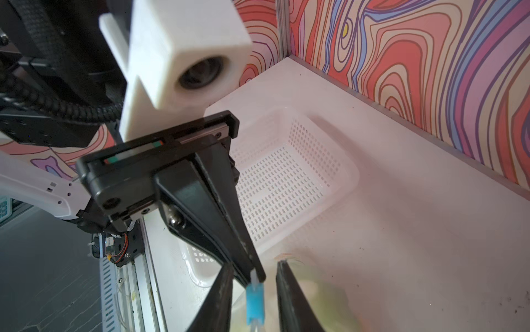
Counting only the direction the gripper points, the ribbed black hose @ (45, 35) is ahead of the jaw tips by 0.06 m.
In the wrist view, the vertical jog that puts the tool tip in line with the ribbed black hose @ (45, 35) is 0.10 m up.
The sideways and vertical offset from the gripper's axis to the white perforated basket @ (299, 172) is 0.12 m to the right and 0.14 m down.
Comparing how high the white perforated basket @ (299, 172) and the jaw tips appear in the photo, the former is higher.
